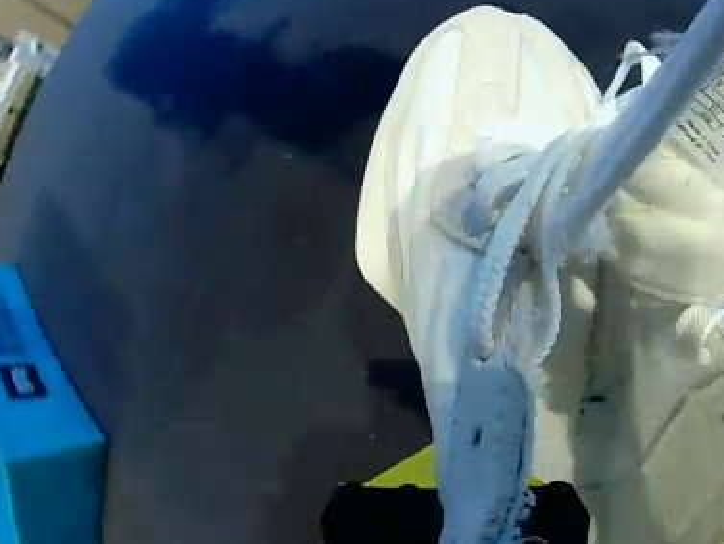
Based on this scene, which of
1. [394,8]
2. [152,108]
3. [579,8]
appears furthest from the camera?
[152,108]

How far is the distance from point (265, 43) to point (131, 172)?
18.5 centimetres

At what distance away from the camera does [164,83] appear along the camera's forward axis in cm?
36.9

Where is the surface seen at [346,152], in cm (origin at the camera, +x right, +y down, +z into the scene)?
(-1.3, -8.1, 27.3)

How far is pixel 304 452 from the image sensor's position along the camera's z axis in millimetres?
262

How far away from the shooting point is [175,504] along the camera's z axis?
12.11 inches

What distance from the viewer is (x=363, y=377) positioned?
0.251 meters

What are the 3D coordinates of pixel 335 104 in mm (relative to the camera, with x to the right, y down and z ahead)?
(-24, -122, 282)

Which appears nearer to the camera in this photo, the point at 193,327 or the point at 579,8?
the point at 579,8

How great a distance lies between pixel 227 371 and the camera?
291 millimetres

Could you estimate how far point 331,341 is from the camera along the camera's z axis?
0.262 m

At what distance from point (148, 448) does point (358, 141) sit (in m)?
0.327

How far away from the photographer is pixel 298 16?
0.312 m

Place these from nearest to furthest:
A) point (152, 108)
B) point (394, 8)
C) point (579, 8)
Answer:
1. point (579, 8)
2. point (394, 8)
3. point (152, 108)

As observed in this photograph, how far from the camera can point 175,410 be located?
1.017ft

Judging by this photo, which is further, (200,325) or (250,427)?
(200,325)

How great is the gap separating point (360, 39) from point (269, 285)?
19.8 cm

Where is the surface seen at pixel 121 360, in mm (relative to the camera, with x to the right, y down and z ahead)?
(-241, 80, 343)

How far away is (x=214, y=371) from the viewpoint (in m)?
0.296

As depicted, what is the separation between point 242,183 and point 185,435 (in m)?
0.210

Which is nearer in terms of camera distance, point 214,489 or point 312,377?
point 312,377

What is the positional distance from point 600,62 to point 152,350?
42.0 cm

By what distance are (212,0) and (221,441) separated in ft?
1.459
